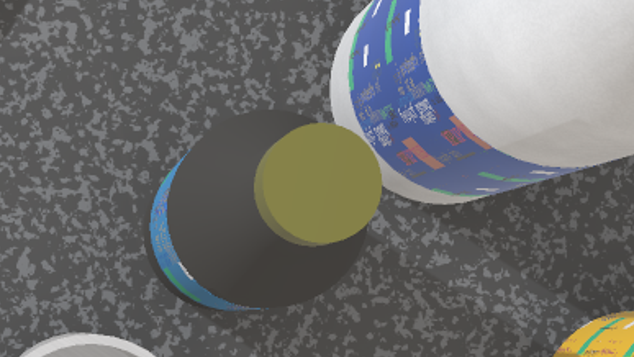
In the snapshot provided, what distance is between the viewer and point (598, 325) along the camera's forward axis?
2.151ft

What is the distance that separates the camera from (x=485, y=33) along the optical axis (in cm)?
45.2

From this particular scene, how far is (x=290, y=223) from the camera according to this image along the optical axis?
429 millimetres

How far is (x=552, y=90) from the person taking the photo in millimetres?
438

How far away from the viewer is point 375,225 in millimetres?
668

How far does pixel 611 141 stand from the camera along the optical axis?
1.493 feet

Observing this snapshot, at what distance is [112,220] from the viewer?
651mm

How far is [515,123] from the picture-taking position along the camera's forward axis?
48.0cm
